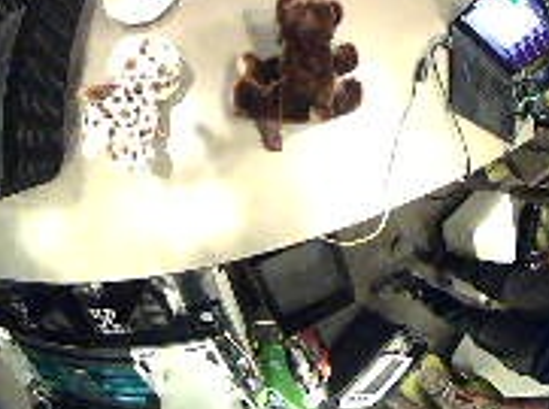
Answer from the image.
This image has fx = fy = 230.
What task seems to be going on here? Probably picking up or sorting soft toys.
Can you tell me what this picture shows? A pale curved table holds a brown teddy bear, a white spotted plush toy and a laptop, with a clutter of other items beyond the table's edge.
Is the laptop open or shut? The laptop is open with its screen lit.
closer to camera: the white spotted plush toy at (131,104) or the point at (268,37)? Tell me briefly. The white spotted plush toy at (131,104) sits closer.
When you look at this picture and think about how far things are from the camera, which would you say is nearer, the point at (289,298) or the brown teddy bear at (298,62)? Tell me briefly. The closer one is the brown teddy bear at (298,62).
